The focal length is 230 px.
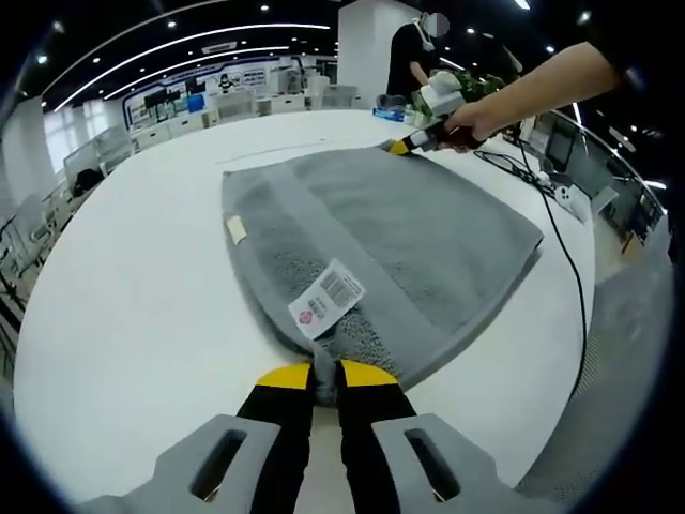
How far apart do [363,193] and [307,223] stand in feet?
0.305

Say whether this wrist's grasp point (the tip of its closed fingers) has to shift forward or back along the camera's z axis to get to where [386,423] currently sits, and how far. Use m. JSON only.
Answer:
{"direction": "back", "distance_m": 0.065}

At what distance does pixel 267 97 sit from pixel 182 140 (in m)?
2.100

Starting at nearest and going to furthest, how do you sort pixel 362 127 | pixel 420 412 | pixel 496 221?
pixel 420 412, pixel 496 221, pixel 362 127

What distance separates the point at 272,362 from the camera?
0.404 feet

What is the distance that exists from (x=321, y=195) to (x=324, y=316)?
156 millimetres

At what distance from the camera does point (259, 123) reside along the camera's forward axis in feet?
2.210

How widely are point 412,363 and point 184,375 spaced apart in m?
0.141

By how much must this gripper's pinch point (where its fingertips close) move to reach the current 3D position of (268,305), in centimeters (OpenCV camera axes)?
(-4.2, -2.1, 2.0)

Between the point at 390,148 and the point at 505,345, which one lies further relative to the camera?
the point at 390,148

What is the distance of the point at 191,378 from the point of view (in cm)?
10.7

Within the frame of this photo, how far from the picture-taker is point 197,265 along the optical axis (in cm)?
17.6

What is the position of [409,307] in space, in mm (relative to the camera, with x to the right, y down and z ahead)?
(49, 31, 143)

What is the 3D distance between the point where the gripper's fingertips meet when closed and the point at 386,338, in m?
0.033

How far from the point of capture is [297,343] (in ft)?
0.413

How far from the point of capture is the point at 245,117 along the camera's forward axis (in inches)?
80.65

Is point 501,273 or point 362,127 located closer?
point 501,273

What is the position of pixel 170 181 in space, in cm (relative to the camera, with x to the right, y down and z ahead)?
(-30.5, -14.7, 32.0)

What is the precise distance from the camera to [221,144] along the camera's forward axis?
48.5 cm

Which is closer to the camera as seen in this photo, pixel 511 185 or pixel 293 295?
pixel 293 295

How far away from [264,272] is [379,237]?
101 millimetres

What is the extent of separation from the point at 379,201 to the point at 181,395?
25.1 cm

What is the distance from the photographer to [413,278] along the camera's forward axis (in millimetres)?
162

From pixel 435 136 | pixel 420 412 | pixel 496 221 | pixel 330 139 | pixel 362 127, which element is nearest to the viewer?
pixel 420 412

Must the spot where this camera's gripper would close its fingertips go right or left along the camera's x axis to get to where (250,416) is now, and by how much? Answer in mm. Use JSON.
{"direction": "left", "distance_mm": 27}

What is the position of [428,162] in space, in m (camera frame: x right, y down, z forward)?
(0.172, -0.182, 0.367)

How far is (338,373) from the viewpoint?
101mm
